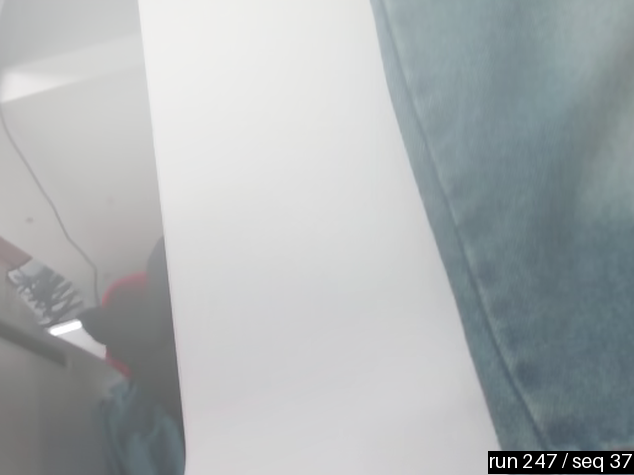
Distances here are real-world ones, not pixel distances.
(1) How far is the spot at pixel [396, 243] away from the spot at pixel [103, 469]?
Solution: I'd say 0.467 metres.
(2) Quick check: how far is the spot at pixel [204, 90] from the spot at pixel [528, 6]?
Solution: Roughly 0.142 metres in a straight line.
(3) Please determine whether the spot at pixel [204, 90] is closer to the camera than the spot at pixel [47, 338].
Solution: Yep
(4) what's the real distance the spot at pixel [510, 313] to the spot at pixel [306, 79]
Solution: Around 0.138 metres, point to point.
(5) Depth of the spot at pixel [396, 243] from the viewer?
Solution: It's about 0.273 metres away.
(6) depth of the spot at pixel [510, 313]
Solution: The spot at pixel [510, 313] sits about 0.245 metres away.
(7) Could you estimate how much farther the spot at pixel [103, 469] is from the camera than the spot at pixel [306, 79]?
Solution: It's 0.320 metres deeper.
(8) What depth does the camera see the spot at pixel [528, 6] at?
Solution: About 0.300 metres from the camera.
